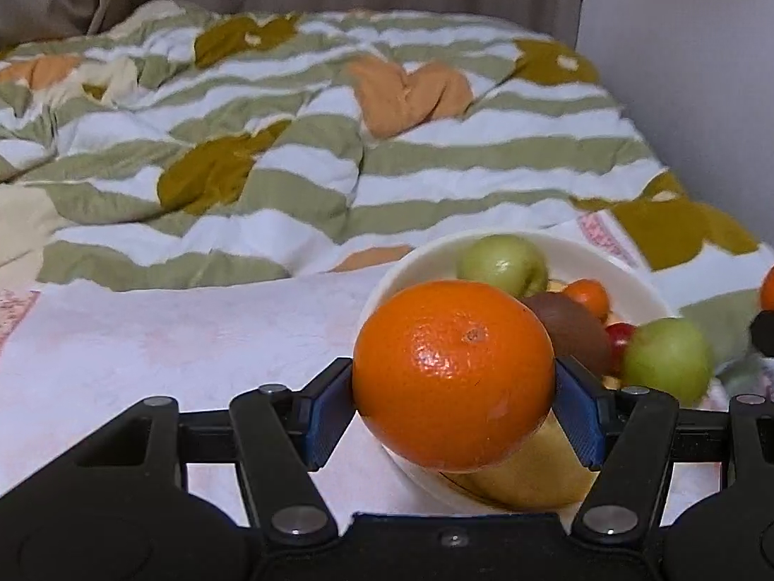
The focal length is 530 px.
Operator: How wide does the hand have to open to take the large orange at (453, 362), in inches? Leave out the unit.
Robot: 2.1
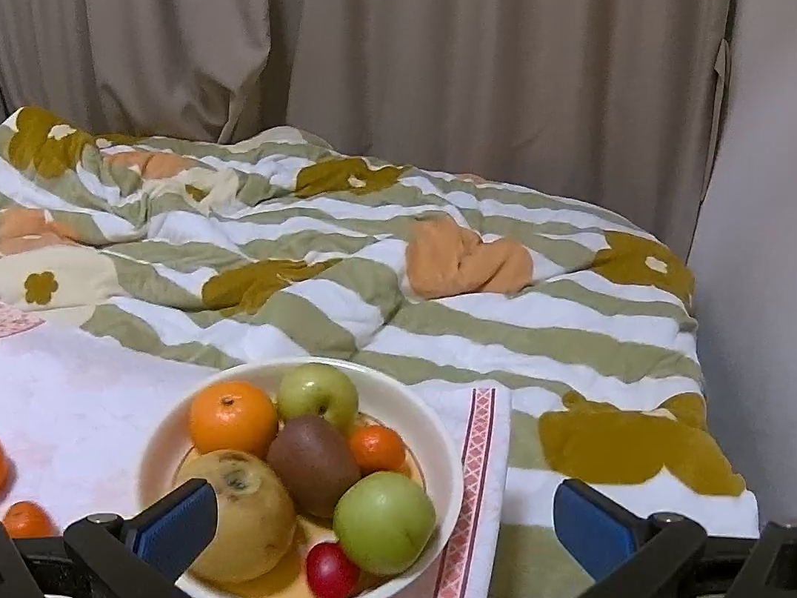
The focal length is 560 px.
Operator: How wide does the hand have to open to take the green apple at (383, 522), in inches? Leave out the unit.
Robot: 1.9
